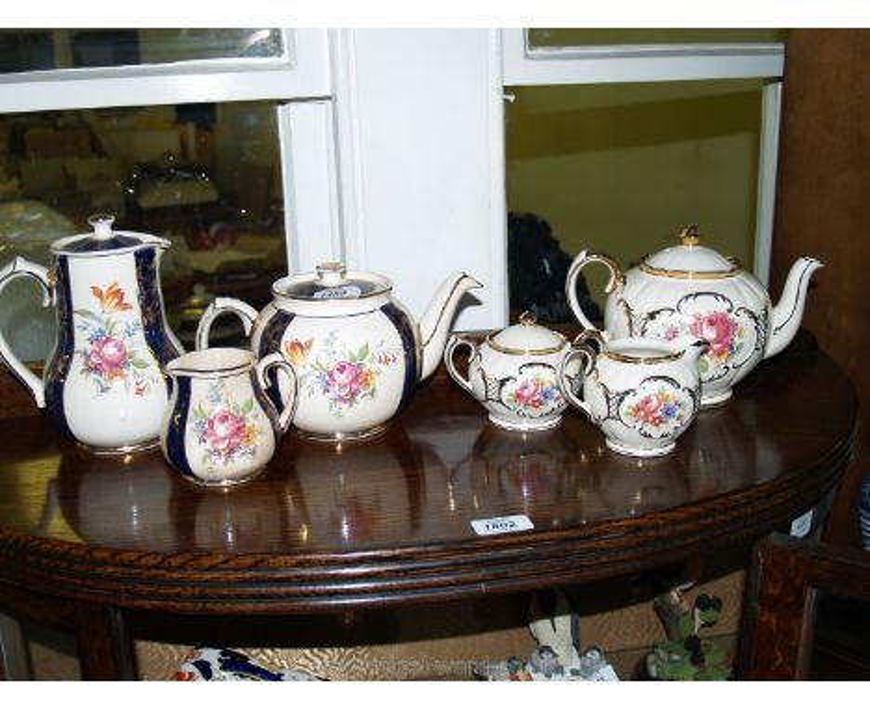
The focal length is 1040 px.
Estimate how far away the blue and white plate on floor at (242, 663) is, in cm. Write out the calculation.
Edges: (174, 676), (326, 678)
Real size: about 16.1 cm
Apparent size = sqrt((326 - 174)^2 + (678 - 676)^2) = 152 px
Depth = focal length * real size / apparent size = 1040 * 16.1 / 152 = 110.2 cm
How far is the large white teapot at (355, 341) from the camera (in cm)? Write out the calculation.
Edges: (195, 339), (442, 360)
Real size: about 22.7 cm
Apparent size = sqrt((442 - 195)^2 + (360 - 339)^2) = 248 px
Depth = focal length * real size / apparent size = 1040 * 22.7 / 248 = 95.2 cm
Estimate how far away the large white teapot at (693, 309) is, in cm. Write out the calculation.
Edges: (566, 276), (794, 338)
Real size: about 22.8 cm
Apparent size = sqrt((794 - 566)^2 + (338 - 276)^2) = 236 px
Depth = focal length * real size / apparent size = 1040 * 22.8 / 236 = 100.5 cm
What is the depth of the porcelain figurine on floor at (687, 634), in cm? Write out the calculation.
Edges: (679, 588), (680, 681)
Real size: about 10.7 cm
Apparent size = sqrt((680 - 679)^2 + (681 - 588)^2) = 93 px
Depth = focal length * real size / apparent size = 1040 * 10.7 / 93 = 119.7 cm
